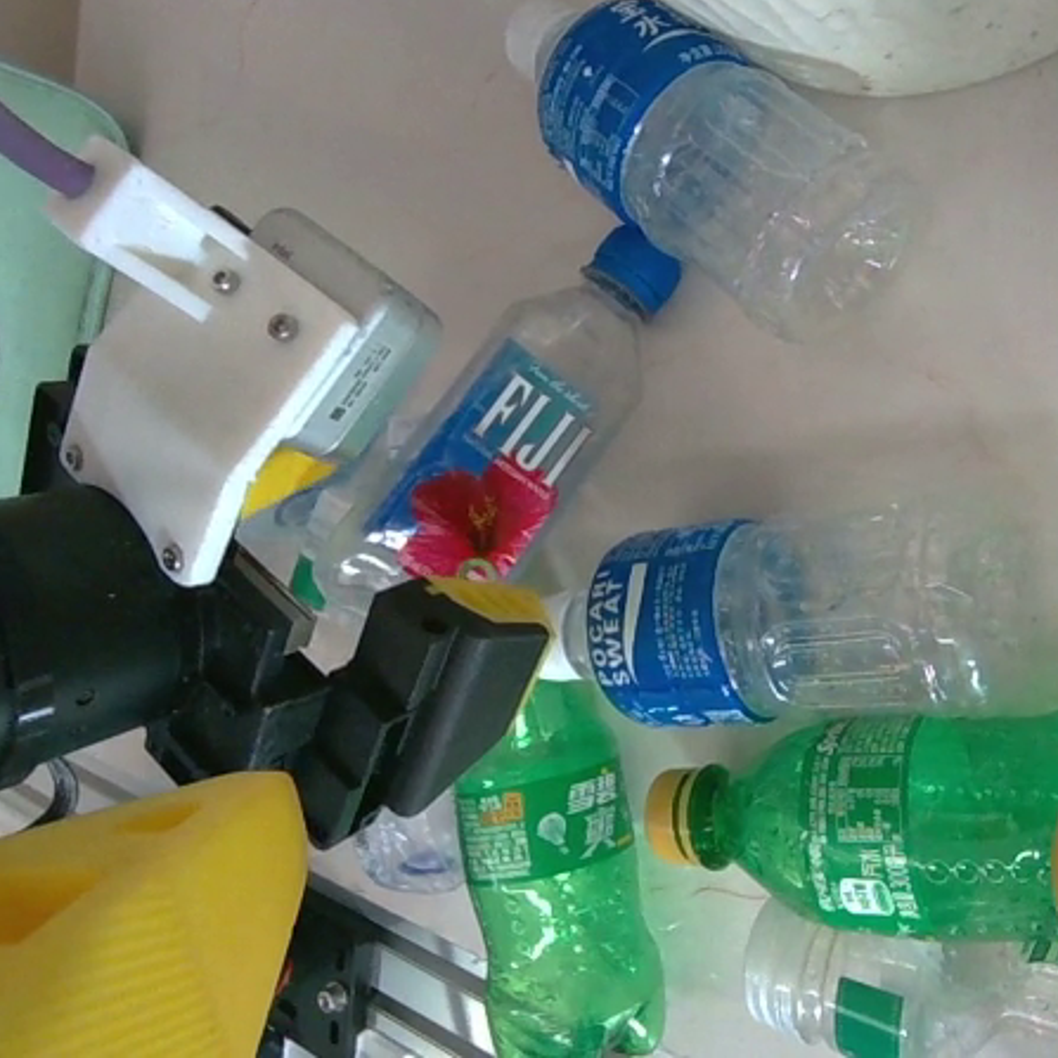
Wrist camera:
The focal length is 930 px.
To pick up the blue-labelled bottle, how wide is it across?

0.057 metres or so.

Find the real distance, not the image one, between the yellow cap located at (x=668, y=817) and the blue-labelled bottle located at (x=697, y=124).

Around 0.211 metres.

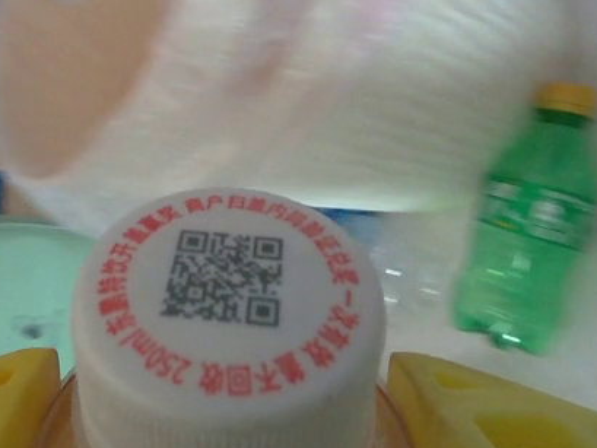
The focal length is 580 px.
Find the real distance, not the image one, between the green bottle located at (x=527, y=219) and the bin located at (x=337, y=72).

Around 0.175 metres.

